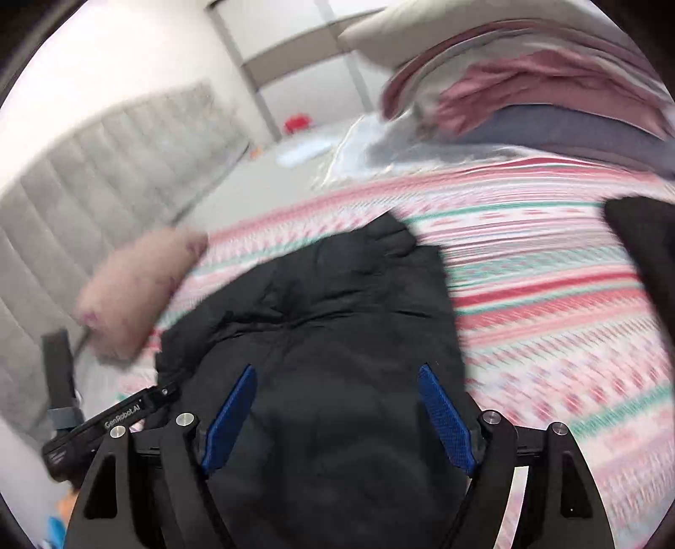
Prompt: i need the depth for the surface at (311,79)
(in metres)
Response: It's about 1.42 m away.

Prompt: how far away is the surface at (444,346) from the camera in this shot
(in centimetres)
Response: 19 cm or so.

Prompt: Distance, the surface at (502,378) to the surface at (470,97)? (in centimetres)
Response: Around 49 cm.

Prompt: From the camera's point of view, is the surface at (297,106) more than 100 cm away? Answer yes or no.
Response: yes

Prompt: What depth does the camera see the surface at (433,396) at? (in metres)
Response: Somewhere near 0.09 m.

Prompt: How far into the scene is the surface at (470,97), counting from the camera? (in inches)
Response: 14 in.

